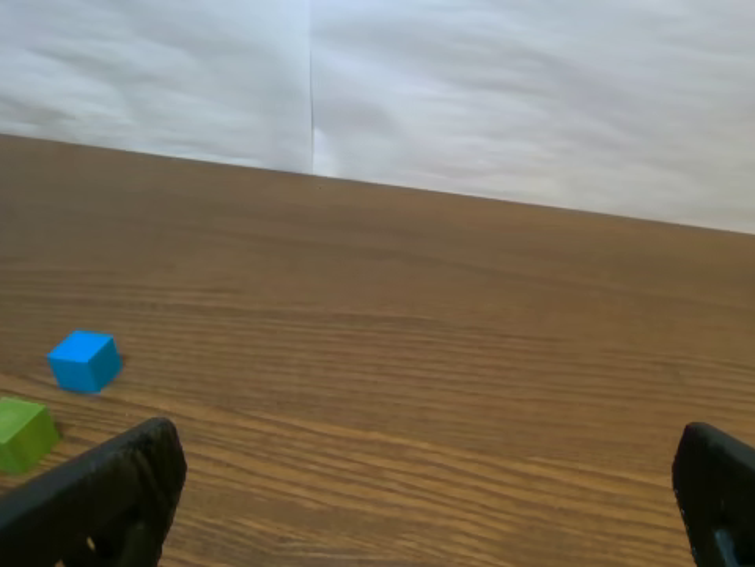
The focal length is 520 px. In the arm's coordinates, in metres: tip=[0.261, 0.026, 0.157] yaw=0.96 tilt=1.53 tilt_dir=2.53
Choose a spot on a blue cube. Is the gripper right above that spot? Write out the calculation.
Blue cube: pixel (84, 361)
Where the gripper would land: below the picture
Error right in the picture ≈ -0.200 m
Error up in the picture ≈ 0.171 m
Picture right, in the arm's axes = (cos(yaw), sin(yaw)) = (cos(0.96), sin(0.96)) = (0.574, 0.819)
Picture up, in the arm's axes = (-sin(yaw), cos(yaw)) = (-0.819, 0.574)
Move = error right × picture right + error up × picture up = -0.200 × (0.574, 0.819) + 0.171 × (-0.819, 0.574) = (-0.255, -0.066) m
New position = tip + move = (0.261, 0.026) + (-0.255, -0.066) = (0.006, -0.040) m
Length of the move = √((-0.255)² + (-0.066)²) = 0.263 m
Lined up (within 0.02 m)? 0.263 ≥ 0.02, so no
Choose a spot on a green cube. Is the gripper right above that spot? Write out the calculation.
Green cube: pixel (11, 433)
Where the gripper would land: below the picture
Error right in the picture ≈ -0.201 m
Error up in the picture ≈ 0.111 m
Picture right, in the arm's axes = (cos(yaw), sin(yaw)) = (cos(0.96), sin(0.96)) = (0.574, 0.819)
Picture up, in the arm's axes = (-sin(yaw), cos(yaw)) = (-0.819, 0.574)
Move = error right × picture right + error up × picture up = -0.201 × (0.574, 0.819) + 0.111 × (-0.819, 0.574) = (-0.206, -0.101) m
New position = tip + move = (0.261, 0.026) + (-0.206, -0.101) = (0.055, -0.075) m
Length of the move = √((-0.206)² + (-0.101)²) = 0.229 m
Lined up (within 0.02 m)? 0.229 ≥ 0.02, so no
